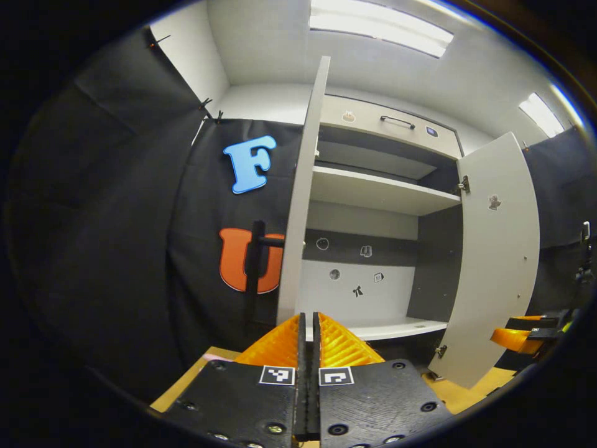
Input: How far back from the lens is the spot at (286, 359) in cm?
Output: 7.9 centimetres.
Input: Estimate the camera's range to the spot at (344, 78). Use cm.
Output: 121.9 centimetres.
Input: The spot at (295, 119): more than 80 centimetres from the lens or not? Return a boolean.
Output: True
Input: For this photo, is the spot at (420, 112) or the spot at (407, 274) closer to the camera?
Output: The spot at (407, 274).
Input: What's the distance between the spot at (286, 359) and the spot at (420, 112) in cm?
Output: 196.5 centimetres.
Input: Measure how far the spot at (344, 78) and the spot at (295, 119) are from each other. Use cm.
Output: 82.5 centimetres.
Input: Say the depth of the spot at (370, 112). Use cm.
Output: 41.6 centimetres.
